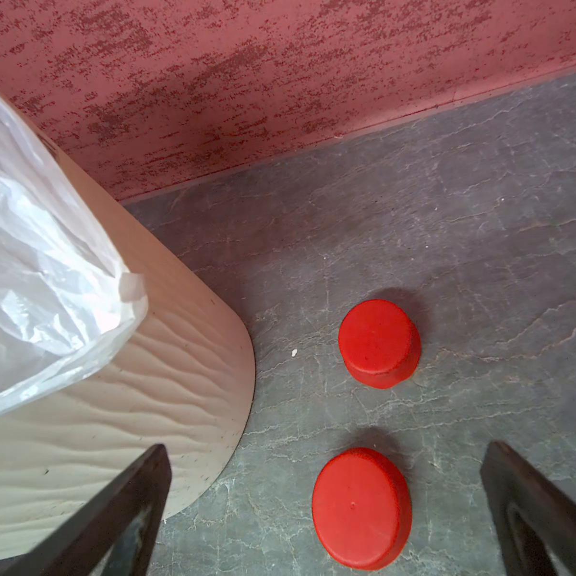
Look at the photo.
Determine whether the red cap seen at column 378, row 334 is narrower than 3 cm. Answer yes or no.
No
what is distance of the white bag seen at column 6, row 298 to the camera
Around 11.1 cm
